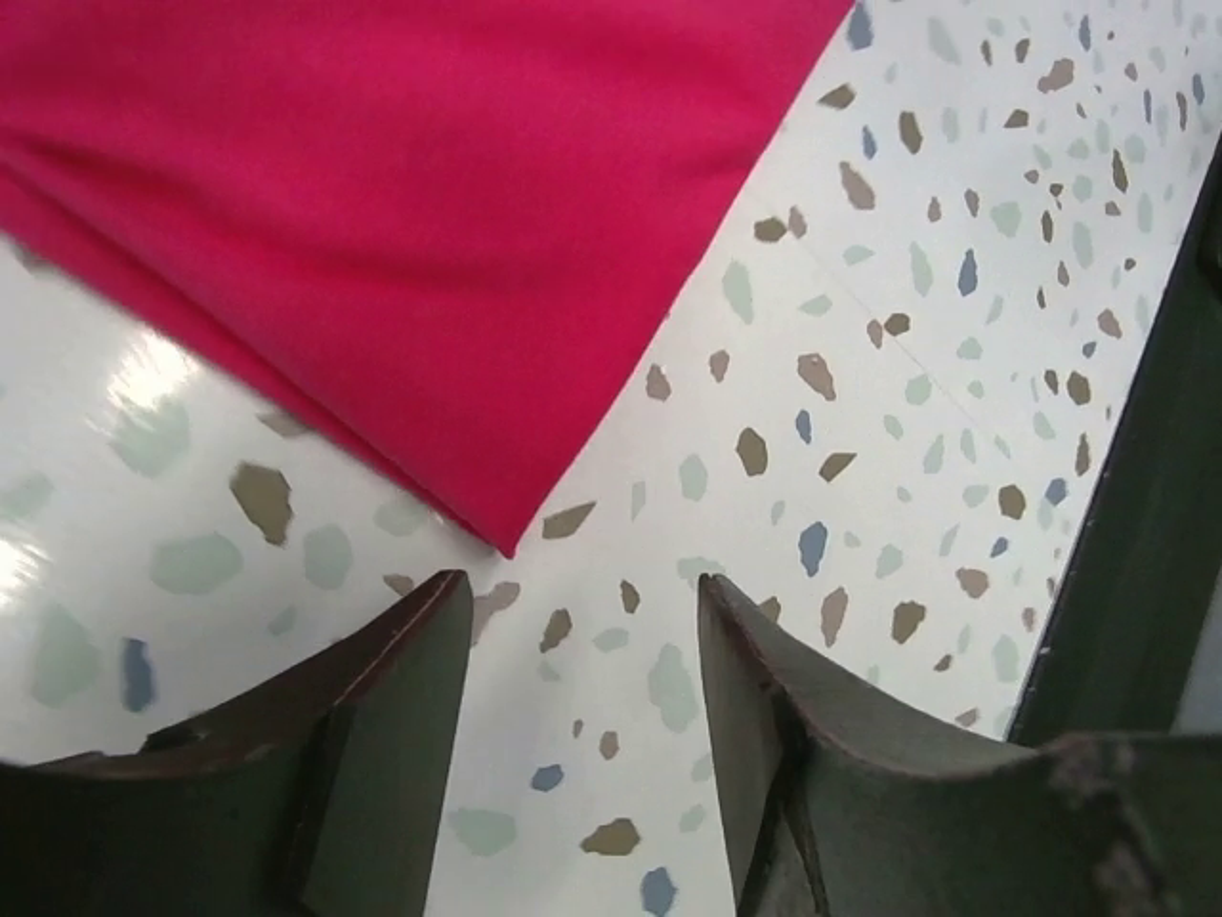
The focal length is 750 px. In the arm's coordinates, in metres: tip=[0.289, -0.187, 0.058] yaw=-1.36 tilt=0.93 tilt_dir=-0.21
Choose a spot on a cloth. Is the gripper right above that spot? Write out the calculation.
Cloth: at (426, 218)
Spot straight below the gripper: (484, 551)
Gap right in the image ~ -0.018 m
Gap up in the image ~ 0.085 m
Image right, in the arm's axes = (cos(yaw), sin(yaw)) = (cos(-1.36), sin(-1.36)) = (0.209, -0.978)
Image up, in the arm's axes = (-sin(yaw), cos(yaw)) = (0.978, 0.209)
Move = gap right * image right + gap up * image up = -0.018 * (0.209, -0.978) + 0.085 * (0.978, 0.209) = (0.079, 0.035) m
Target = tip + move = (0.289, -0.187) + (0.079, 0.035) = (0.368, -0.152) m
Distance to move = sqrt(0.079**2 + 0.035**2) = 0.086 m
Lined up (within 0.02 m)? 0.086 >= 0.02, so no
